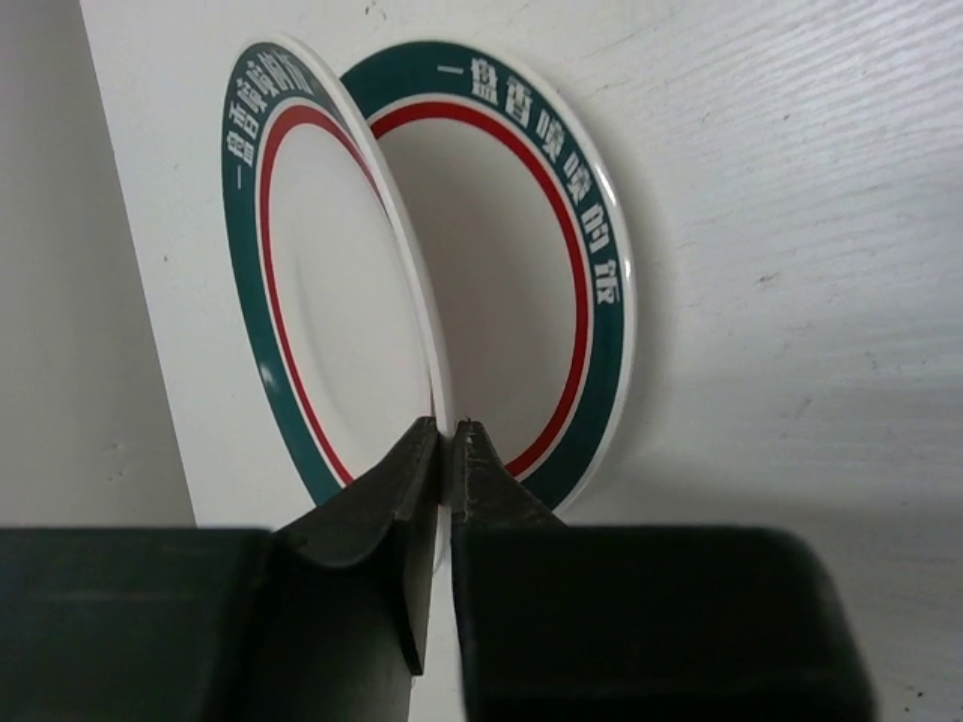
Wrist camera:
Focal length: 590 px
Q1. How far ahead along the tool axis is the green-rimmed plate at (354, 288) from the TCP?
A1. 7.8 centimeters

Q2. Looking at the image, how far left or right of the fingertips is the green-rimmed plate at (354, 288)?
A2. Left by 3.8 centimeters

